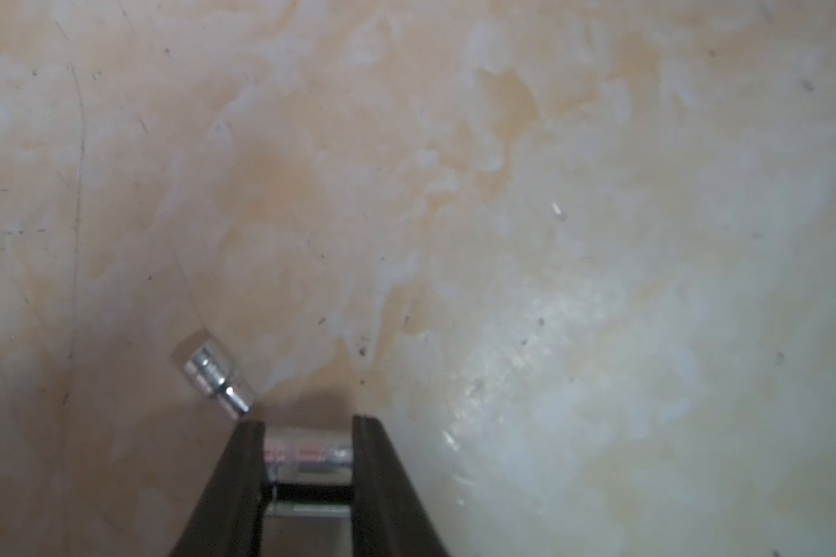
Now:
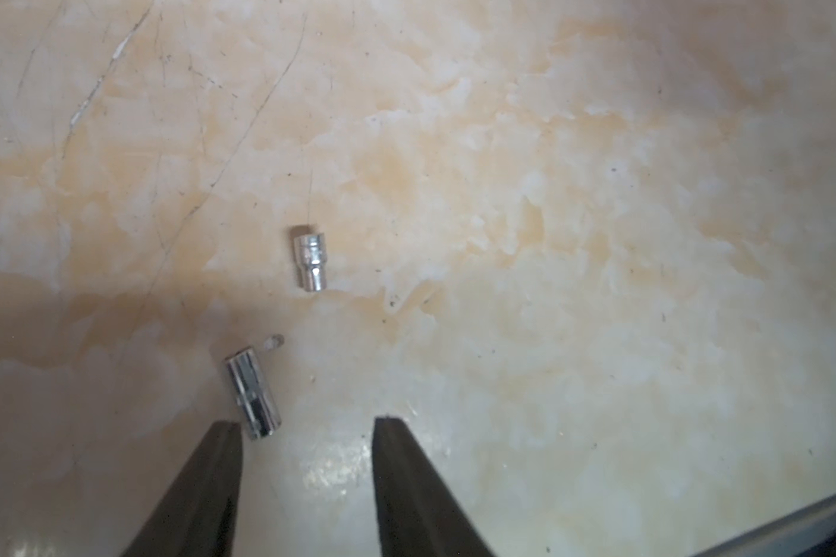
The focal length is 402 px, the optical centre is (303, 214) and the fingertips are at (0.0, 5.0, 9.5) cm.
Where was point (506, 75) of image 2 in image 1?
out of view
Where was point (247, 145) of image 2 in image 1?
[85, 279]
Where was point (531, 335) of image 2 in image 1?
[589, 261]
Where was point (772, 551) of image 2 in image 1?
out of view
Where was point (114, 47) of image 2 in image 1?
out of view
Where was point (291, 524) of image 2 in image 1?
out of view
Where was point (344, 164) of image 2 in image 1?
[210, 215]
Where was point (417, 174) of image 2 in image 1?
[310, 156]
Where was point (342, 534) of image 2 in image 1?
out of view
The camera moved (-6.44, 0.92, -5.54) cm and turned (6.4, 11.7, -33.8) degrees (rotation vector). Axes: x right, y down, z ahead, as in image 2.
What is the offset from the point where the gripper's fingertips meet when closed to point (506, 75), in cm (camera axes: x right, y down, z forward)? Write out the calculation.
Same point in image 1: out of view, so can't triangulate
Depth ~ 19.5 cm
Right of the camera ~ 9.8 cm
Down from the camera ~ -6.3 cm
Offset = (right, down, depth) - fingertips = (9.8, -6.3, 19.5) - (0.0, 5.0, 9.5) = (9.8, -11.3, 10.0) cm
Between the fingers? no
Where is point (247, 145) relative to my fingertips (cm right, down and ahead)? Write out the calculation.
Same point in image 1: (85, 279)
Lens distortion: small
Without the rotation = (85, 279) rotated by (-6.4, -11.7, 33.8) degrees = (-47, 156)
Shift in x = -47 - 247 = -294 px
Pixels from centre = -47 - 303 = -350 px
Depth = (focal length * move right - pixels from centre * move ahead) / shift = (402 * (-6.44) - (-350) * (-5.54)) / (-294) = (-2588.88 - 1939) / (-294) = -4527.88 / (-294) = 15.4 cm
Right of the camera ~ -2.2 cm
Down from the camera ~ -2.4 cm
Offset = (right, down, depth) - fingertips = (-2.2, -2.4, 15.4) - (0.0, 5.0, 9.5) = (-2.2, -7.4, 5.9) cm
Between the fingers? no
